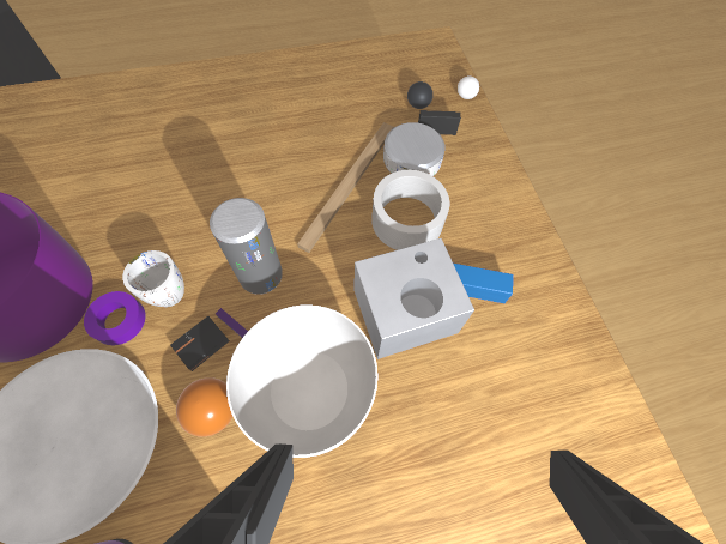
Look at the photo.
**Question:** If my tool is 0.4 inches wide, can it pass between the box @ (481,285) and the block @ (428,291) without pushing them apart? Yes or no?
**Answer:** No

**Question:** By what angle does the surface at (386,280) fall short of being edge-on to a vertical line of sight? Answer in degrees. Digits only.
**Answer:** 90

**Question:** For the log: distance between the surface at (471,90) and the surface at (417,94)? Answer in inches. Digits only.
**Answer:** 3.5

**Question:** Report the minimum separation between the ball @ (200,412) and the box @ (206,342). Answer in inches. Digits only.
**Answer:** 1.0

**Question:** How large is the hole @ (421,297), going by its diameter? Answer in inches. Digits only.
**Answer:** 1.8

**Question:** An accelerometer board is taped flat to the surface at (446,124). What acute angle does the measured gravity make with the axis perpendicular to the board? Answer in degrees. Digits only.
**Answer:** 89

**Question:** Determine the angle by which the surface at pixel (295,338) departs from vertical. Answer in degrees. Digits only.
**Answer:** 33

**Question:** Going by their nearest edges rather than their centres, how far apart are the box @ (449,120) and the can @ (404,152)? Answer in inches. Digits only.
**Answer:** 0.3

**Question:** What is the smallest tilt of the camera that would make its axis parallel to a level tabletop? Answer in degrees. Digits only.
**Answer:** 65

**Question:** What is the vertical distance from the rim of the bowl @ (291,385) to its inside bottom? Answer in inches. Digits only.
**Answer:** 2.8

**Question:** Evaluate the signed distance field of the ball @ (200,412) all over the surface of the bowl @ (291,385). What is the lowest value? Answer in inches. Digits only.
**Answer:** 0.4

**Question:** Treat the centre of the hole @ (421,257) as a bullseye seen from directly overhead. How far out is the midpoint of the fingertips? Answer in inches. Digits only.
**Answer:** 8.7

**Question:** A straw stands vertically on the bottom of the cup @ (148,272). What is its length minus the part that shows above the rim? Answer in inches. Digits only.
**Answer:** 2.1

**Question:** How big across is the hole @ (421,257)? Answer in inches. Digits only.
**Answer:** 0.6

